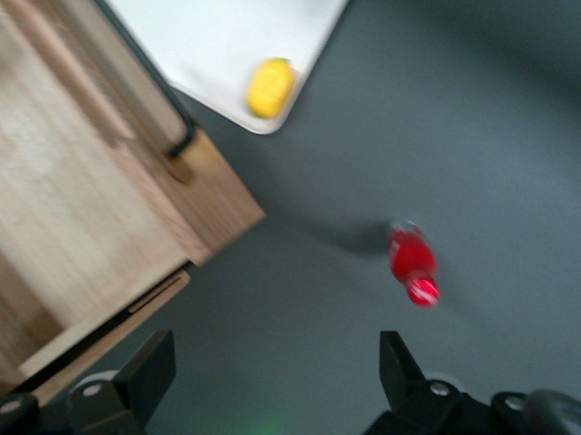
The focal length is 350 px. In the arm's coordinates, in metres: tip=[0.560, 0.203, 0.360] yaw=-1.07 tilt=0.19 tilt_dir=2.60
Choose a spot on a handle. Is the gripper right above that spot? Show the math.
Handle: at (164, 85)
Going straight down, the gripper lands at: (331, 196)
Gap right in the picture ≈ -0.089 m
Gap up in the picture ≈ 0.121 m
Picture right, in the arm's axes = (cos(yaw), sin(yaw)) = (cos(-1.07), sin(-1.07)) = (0.480, -0.877)
Picture up, in the arm's axes = (-sin(yaw), cos(yaw)) = (0.877, 0.480)
Move = gap right × picture right + gap up × picture up = -0.089 × (0.480, -0.877) + 0.121 × (0.877, 0.480) = (0.063, 0.136) m
Goal = tip + move = (0.560, 0.203) + (0.063, 0.136) = (0.623, 0.339) m
Distance to move = √(0.063² + 0.136²) = 0.150 m
Lined up (within 0.02 m)? 0.150 ≥ 0.02, so no
